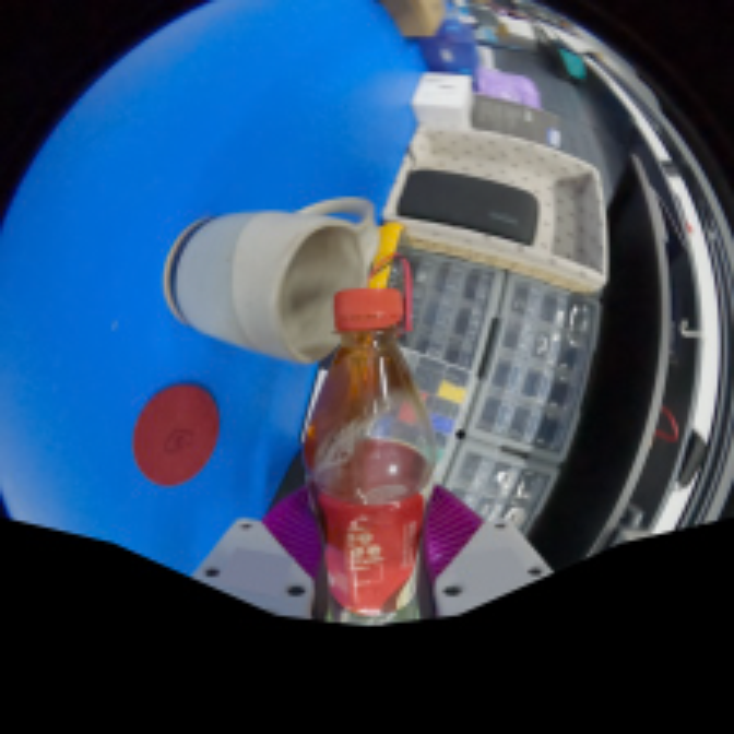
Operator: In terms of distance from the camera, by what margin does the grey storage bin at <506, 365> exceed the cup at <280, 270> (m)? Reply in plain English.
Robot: 0.302 metres.
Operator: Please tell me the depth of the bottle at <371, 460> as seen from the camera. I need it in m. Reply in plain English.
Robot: Looks like 0.091 metres.
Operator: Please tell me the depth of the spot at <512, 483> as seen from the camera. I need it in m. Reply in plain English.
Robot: The spot at <512, 483> sits about 0.385 metres away.
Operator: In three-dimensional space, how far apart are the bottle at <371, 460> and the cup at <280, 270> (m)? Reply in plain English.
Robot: 0.079 metres
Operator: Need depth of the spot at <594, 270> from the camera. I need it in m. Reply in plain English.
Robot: It's about 0.303 metres away.
